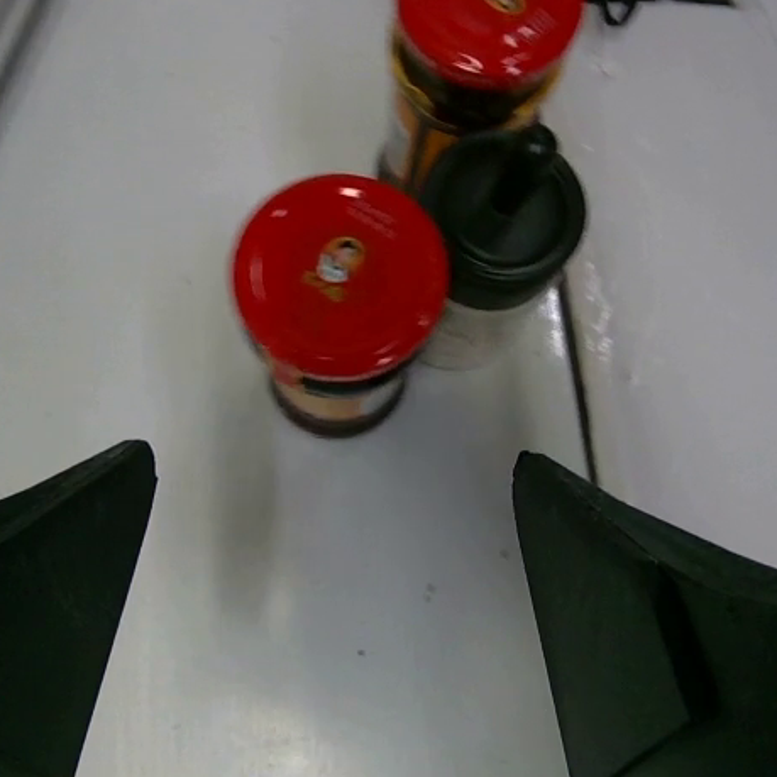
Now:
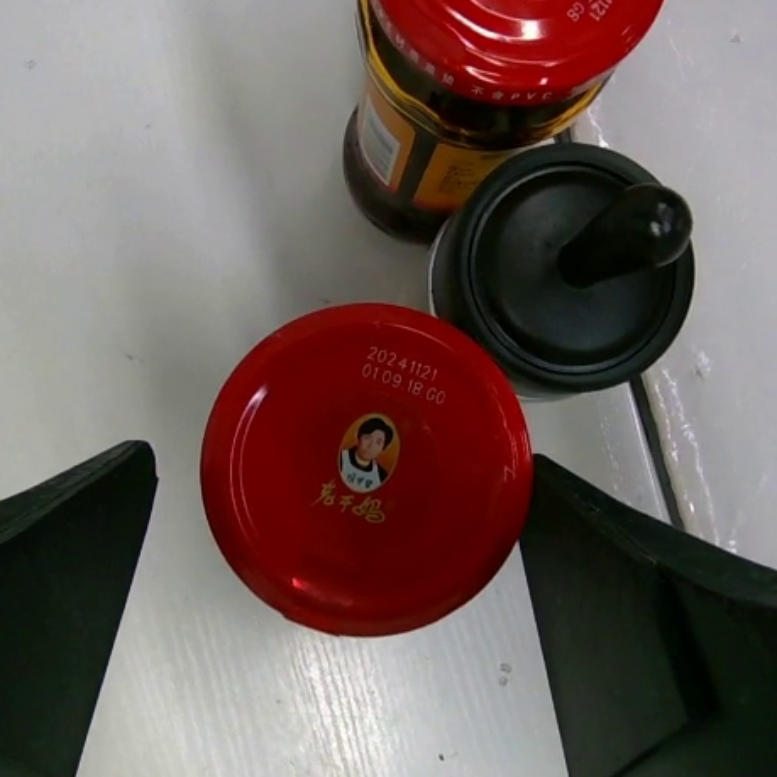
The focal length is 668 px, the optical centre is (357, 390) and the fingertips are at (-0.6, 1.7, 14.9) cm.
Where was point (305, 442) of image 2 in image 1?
[301, 244]
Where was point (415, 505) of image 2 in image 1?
[367, 294]
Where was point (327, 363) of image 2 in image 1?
[323, 201]
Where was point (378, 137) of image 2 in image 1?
[397, 137]
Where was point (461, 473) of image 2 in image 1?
[399, 280]
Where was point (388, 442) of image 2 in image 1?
[355, 255]
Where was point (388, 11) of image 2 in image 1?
[406, 28]
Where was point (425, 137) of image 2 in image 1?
[424, 124]
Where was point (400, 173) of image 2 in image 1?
[409, 163]
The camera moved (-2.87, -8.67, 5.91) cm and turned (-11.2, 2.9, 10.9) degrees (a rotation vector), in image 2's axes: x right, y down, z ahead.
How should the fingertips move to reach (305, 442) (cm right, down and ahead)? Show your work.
Match in image 1: (301, 244)
Lens distortion: small
Corrected for the turn = (301, 244) rotated by (11.2, -2.9, -10.9) degrees = (221, 116)
Disparity in y = 116 - 442 = -326 px
Pixels from centre = 116 - 390 = -274 px
Depth = (focal length × move down - pixels from centre × move ahead) / disparity = (668 × (-8.67) - (-274) × 5.91) / (-326) = (-5791.56 - (-1619.34)) / (-326) = -4172.22 / (-326) = 12.8 cm
Right of the camera = (x - centre x) × depth / focal length = (305 - 357) × 12.8 / 668 = -1.0 cm
Down from the camera = (y - centre y) × depth / focal length = (442 - 390) × 12.8 / 668 = 1.0 cm
From the fingertips = (right, down, depth) - fingertips = (-1.0, 1.0, 12.8) - (-0.6, 1.7, 14.9) = (-0.4, -0.7, -2.1) cm
Would the fingertips close on that exact spot? no
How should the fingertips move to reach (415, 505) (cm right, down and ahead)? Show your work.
Match in image 1: (367, 294)
Lens distortion: small
Corrected for the turn = (367, 294) rotated by (11.2, -2.9, -10.9) degrees = (301, 159)
Disparity in y = 159 - 505 = -346 px
Pixels from centre = 159 - 390 = -231 px
Depth = (focal length × move down - pixels from centre × move ahead) / disparity = (668 × (-8.67) - (-231) × 5.91) / (-346) = (-5791.56 - (-1365.21)) / (-346) = -4426.35 / (-346) = 12.8 cm
Right of the camera = (x - centre x) × depth / focal length = (415 - 357) × 12.8 / 668 = 1.1 cm
Down from the camera = (y - centre y) × depth / focal length = (505 - 390) × 12.8 / 668 = 2.2 cm
From the fingertips = (right, down, depth) - fingertips = (1.1, 2.2, 12.8) - (-0.6, 1.7, 14.9) = (1.7, 0.5, -2.1) cm
Would the fingertips close on that exact spot? maybe
